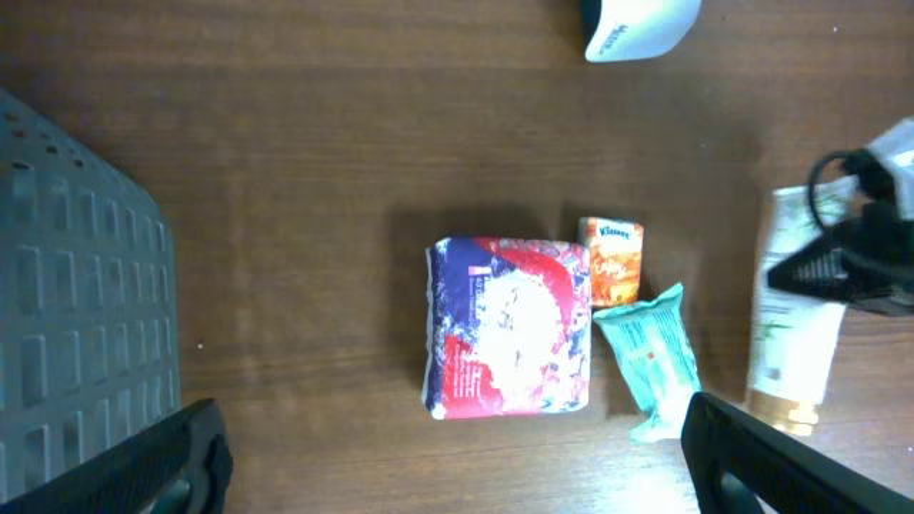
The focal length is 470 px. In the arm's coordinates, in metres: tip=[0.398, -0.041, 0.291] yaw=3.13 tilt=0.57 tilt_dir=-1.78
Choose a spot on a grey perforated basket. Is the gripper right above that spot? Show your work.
Grey perforated basket: at (90, 379)
Where the gripper would land: (412, 334)
Gap right in the picture ≈ -0.167 m
Gap up in the picture ≈ -0.015 m
Picture right, in the arm's axes = (cos(yaw), sin(yaw)) = (cos(3.13), sin(3.13)) = (-1.000, 0.012)
Picture up, in the arm's axes = (-sin(yaw), cos(yaw)) = (-0.012, -1.000)
Move = gap right × picture right + gap up × picture up = -0.167 × (-1.000, 0.012) + (-0.015) × (-0.012, -1.000) = (0.167, 0.013) m
Target = tip + move = (0.398, -0.041) + (0.167, 0.013) = (0.565, -0.028) m
Distance to move = √(0.167² + 0.013²) = 0.168 m
Lined up (within 0.02 m)? 0.168 ≥ 0.02, so no
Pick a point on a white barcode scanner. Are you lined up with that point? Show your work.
White barcode scanner: at (636, 29)
Where the gripper would land: (412, 334)
Gap right in the picture ≈ 0.183 m
Gap up in the picture ≈ 0.259 m
Picture right, in the arm's axes = (cos(yaw), sin(yaw)) = (cos(3.13), sin(3.13)) = (-1.000, 0.012)
Picture up, in the arm's axes = (-sin(yaw), cos(yaw)) = (-0.012, -1.000)
Move = gap right × picture right + gap up × picture up = 0.183 × (-1.000, 0.012) + 0.259 × (-0.012, -1.000) = (-0.186, -0.257) m
Target = tip + move = (0.398, -0.041) + (-0.186, -0.257) = (0.212, -0.298) m
Distance to move = √((-0.186)² + (-0.257)²) = 0.317 m
Lined up (within 0.02 m)? 0.317 ≥ 0.02, so no
